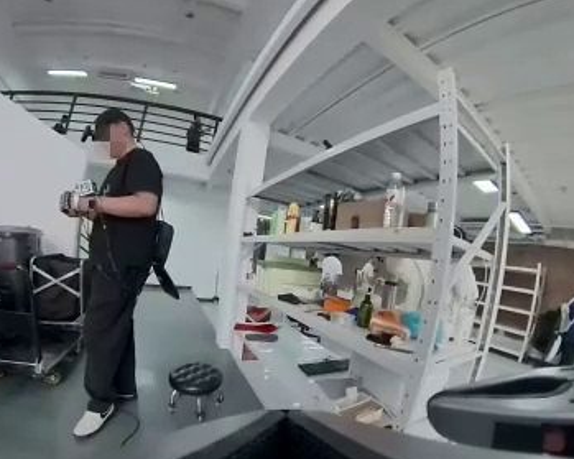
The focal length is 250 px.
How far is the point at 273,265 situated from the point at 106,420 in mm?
1364

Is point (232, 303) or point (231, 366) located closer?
point (231, 366)

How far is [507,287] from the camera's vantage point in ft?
12.76

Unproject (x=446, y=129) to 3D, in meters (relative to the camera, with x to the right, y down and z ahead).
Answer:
(0.482, -0.325, 0.696)

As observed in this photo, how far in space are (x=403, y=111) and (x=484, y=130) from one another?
5.453 feet

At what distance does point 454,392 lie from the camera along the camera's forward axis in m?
0.12

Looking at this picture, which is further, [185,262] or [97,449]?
[185,262]

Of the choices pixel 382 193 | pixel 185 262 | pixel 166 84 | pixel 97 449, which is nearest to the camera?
pixel 97 449

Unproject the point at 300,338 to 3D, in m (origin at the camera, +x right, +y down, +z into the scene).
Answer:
(0.120, 0.935, 2.010)

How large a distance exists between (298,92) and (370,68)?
59.6 centimetres

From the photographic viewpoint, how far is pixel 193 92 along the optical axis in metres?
6.47

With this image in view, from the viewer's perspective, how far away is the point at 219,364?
73.02 inches

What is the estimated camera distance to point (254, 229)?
2.34m

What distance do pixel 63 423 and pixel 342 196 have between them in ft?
6.12

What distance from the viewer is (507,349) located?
139.08 inches

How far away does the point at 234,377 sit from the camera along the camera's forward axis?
167.6cm

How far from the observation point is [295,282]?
1609 millimetres

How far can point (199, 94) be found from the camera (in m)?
6.54

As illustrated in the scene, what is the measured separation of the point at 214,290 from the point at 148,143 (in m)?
3.26

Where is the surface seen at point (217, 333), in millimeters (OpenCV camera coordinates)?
(-700, 1024, 2286)

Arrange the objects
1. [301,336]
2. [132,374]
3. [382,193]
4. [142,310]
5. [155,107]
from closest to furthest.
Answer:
[132,374] → [382,193] → [301,336] → [142,310] → [155,107]

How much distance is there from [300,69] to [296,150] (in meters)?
1.43

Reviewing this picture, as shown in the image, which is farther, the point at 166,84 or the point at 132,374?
the point at 166,84
